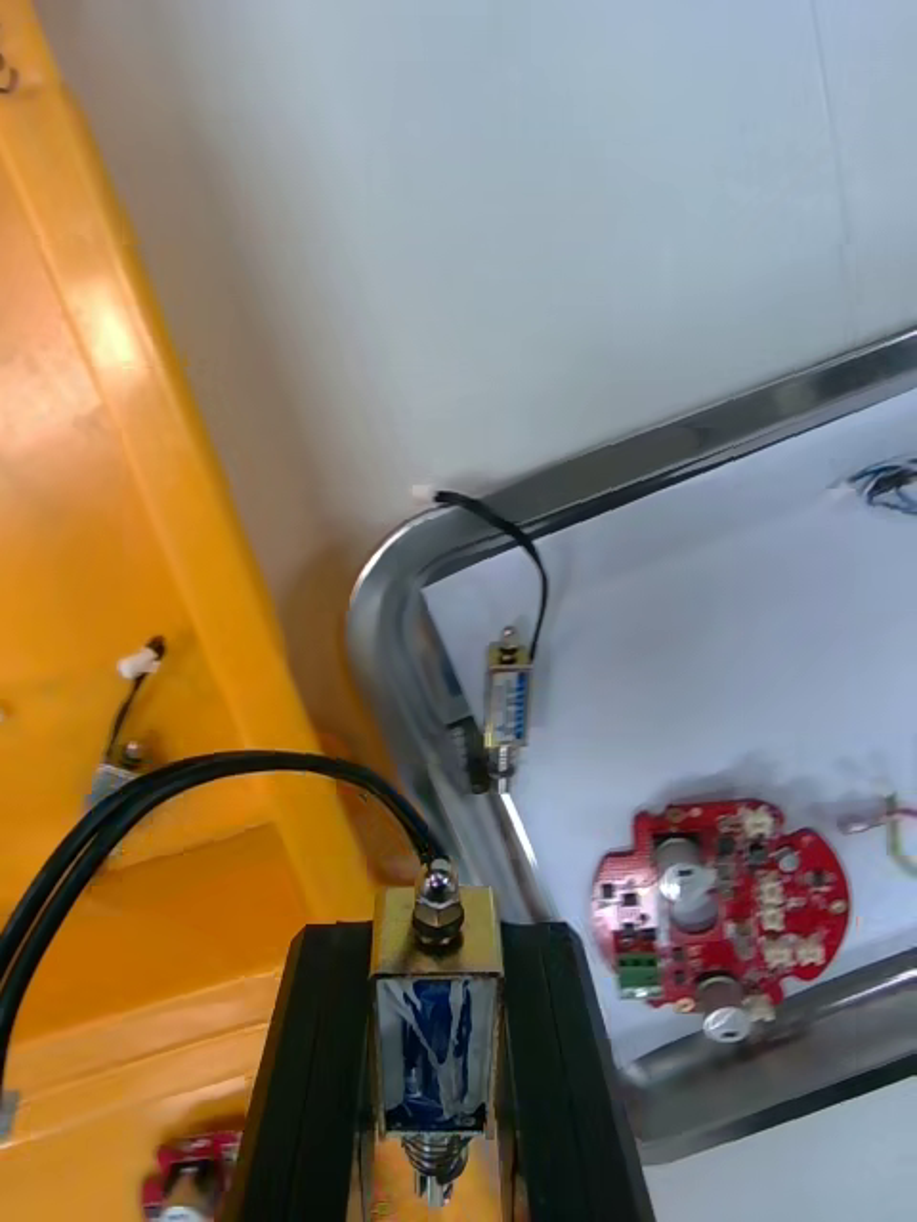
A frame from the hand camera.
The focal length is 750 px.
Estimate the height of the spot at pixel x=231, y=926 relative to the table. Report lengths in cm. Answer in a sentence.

It's 4.4 centimeters up.

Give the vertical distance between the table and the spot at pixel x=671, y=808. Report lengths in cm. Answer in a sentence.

It's 0.0 centimeters up.

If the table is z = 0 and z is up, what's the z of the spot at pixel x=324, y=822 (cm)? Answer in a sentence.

Its height is 6.6 centimeters.

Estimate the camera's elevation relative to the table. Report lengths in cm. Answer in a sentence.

It's 23.0 centimeters up.

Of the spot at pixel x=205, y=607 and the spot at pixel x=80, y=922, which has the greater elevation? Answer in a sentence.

It's the spot at pixel x=205, y=607.

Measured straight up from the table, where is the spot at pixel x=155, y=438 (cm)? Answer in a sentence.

It's 6.7 centimeters up.

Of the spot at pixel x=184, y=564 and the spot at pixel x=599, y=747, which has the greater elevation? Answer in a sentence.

It's the spot at pixel x=184, y=564.

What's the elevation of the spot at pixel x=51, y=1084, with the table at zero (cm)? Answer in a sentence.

Its height is 6.5 centimeters.

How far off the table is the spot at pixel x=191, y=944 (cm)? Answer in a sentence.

Its height is 4.6 centimeters.

